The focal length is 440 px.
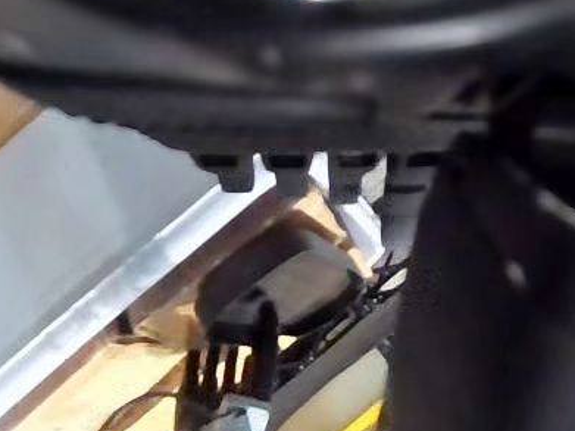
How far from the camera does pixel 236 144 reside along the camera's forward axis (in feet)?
0.265

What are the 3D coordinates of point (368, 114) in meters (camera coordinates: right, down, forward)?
(0.011, -0.013, 0.057)

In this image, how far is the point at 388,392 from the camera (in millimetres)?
68

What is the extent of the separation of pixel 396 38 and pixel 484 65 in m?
0.011

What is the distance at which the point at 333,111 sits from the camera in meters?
0.056

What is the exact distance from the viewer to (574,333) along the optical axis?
38mm

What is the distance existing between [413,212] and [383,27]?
0.073m

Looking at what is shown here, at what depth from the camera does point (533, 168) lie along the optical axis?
0.146 feet

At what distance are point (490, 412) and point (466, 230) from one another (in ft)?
0.066

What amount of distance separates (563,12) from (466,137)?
0.68 inches

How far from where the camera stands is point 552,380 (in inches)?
1.57

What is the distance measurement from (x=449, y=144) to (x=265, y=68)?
0.029 meters

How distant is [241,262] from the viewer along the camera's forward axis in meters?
0.401

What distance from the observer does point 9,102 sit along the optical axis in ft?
2.074

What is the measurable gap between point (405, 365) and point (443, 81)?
3.9 centimetres

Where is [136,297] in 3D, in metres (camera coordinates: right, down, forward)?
(-0.131, 0.072, 0.392)

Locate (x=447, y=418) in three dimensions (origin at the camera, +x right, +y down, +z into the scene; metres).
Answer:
(0.020, 0.025, 0.052)

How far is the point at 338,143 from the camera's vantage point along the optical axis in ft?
0.245
